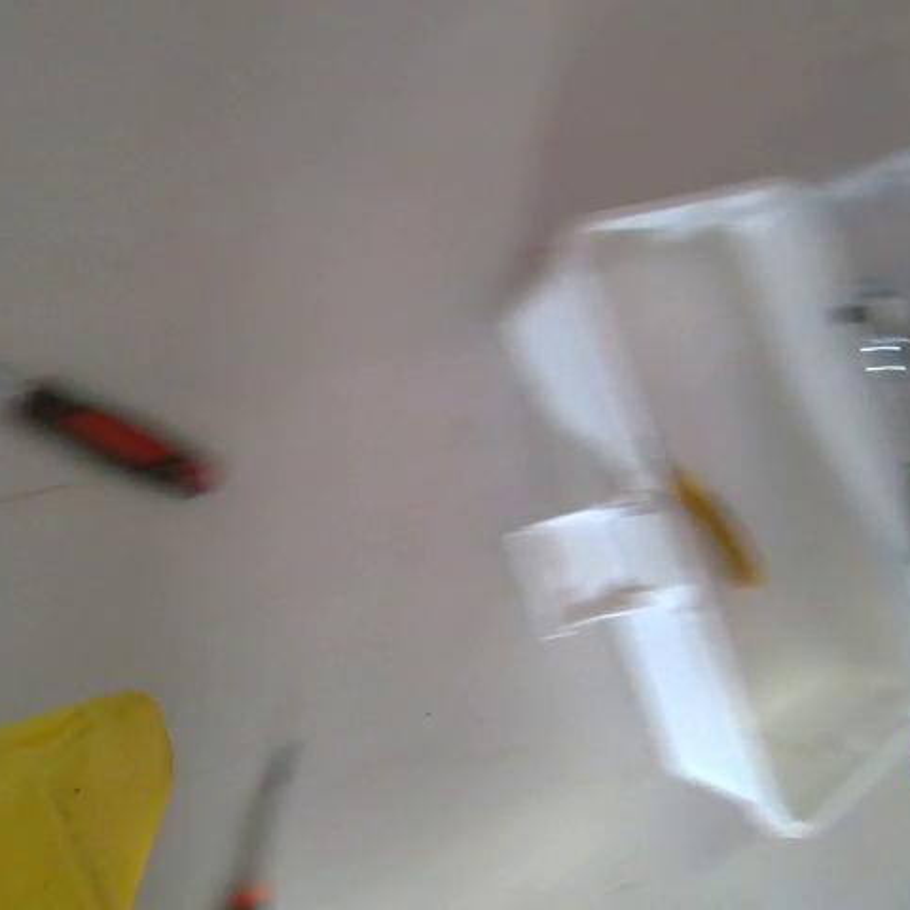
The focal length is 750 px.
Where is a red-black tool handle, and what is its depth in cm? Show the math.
Pixel: (101, 431)
Edge pixels: (105, 463), (128, 416)
Apparent size = sqrt((128 - 105)^2 + (463 - 416)^2) = 52 px
Real size: about 1.8 cm
Distance = focal length * real size / apparent size = 750 * 1.8 / 52 = 26.0 cm
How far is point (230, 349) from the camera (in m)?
0.29
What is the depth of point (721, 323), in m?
0.41
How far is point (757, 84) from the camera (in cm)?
45.4
